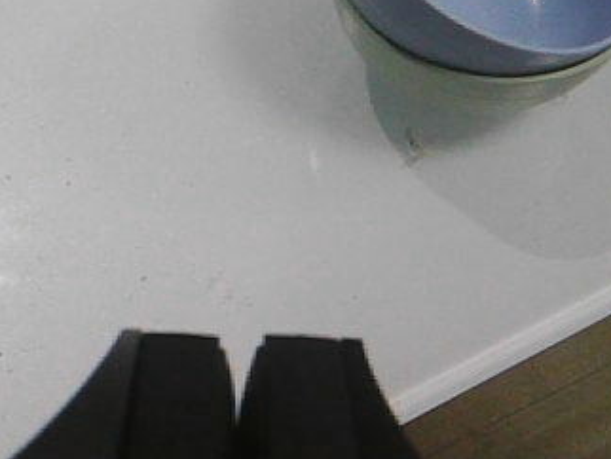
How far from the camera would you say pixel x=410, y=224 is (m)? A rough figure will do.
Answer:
roughly 0.39 metres
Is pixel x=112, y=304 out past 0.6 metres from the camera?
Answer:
no
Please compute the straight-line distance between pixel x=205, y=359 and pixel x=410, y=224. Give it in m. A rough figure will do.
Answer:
roughly 0.29 metres
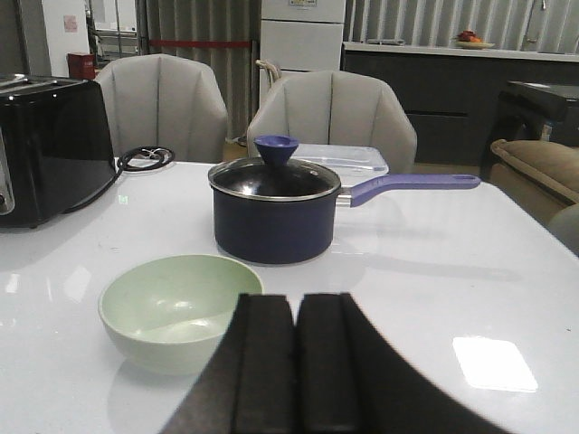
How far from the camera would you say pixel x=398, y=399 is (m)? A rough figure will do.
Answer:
roughly 0.07 metres
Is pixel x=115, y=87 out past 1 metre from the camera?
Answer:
yes
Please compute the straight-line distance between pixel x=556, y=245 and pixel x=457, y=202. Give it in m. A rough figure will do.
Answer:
roughly 0.18 metres
